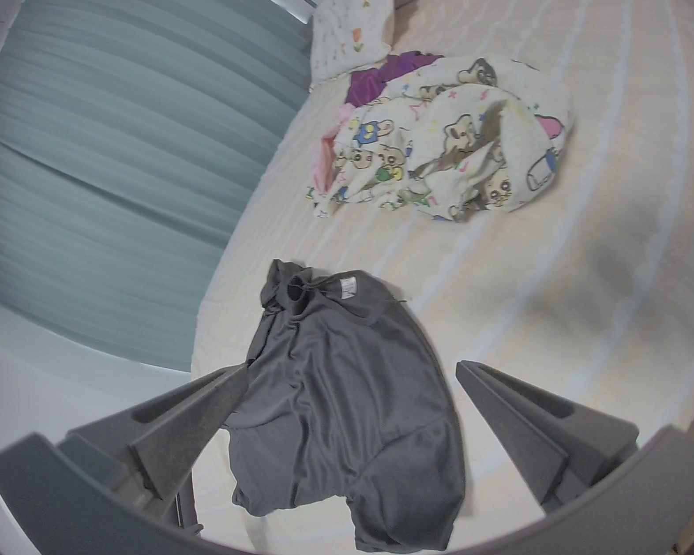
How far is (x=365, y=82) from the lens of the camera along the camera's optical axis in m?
0.313

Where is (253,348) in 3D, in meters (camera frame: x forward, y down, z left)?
(0.495, 0.165, 0.213)

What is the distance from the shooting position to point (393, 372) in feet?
0.783

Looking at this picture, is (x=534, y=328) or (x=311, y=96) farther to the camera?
(x=311, y=96)

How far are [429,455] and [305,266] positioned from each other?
0.363 m

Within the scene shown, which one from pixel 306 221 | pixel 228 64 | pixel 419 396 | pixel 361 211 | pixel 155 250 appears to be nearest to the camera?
pixel 419 396

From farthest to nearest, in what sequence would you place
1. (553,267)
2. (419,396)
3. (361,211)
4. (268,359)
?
(268,359) > (361,211) > (419,396) > (553,267)

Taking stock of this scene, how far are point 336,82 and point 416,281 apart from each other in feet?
2.910

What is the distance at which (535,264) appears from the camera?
160 mm

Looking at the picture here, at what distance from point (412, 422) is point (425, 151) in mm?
259

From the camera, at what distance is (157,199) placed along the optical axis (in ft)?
3.946

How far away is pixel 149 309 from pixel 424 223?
7.639 feet

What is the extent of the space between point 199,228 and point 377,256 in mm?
1617

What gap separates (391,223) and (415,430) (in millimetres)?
249

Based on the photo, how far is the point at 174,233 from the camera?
1.376 meters

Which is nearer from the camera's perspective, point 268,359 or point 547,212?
point 547,212

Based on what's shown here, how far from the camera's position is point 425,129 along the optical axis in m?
0.183

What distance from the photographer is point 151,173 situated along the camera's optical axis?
1091mm

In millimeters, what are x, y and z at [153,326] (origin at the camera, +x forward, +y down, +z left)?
(1736, 501, 1798)

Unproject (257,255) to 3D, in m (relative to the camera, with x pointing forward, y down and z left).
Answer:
(0.723, -0.069, 0.294)

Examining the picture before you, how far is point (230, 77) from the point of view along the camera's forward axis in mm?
972

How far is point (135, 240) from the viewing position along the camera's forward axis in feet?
4.183

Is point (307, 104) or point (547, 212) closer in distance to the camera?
point (547, 212)
